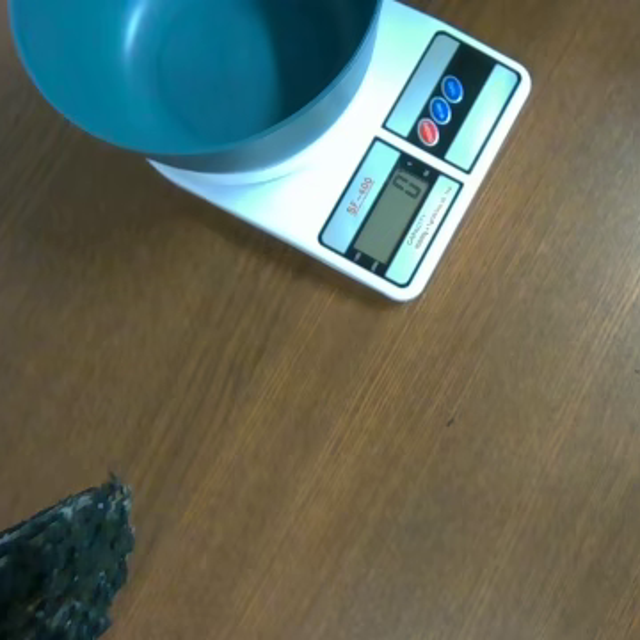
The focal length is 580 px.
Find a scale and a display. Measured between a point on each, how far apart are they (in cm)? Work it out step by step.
Scale: at (363, 201), depth ≈ 31.5 cm
Display: at (379, 237), depth ≈ 31.4 cm
Gap across the image ≈ 2.2 cm
Depth gap = 31.5 − 31.4 = 0.1 cm
Total distance = √(gap across the image² + depth gap²) = √(2.2² + 0.1²) = 2.2 cm
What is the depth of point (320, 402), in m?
0.32
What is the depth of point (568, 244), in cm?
32.7
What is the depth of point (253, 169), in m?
0.29
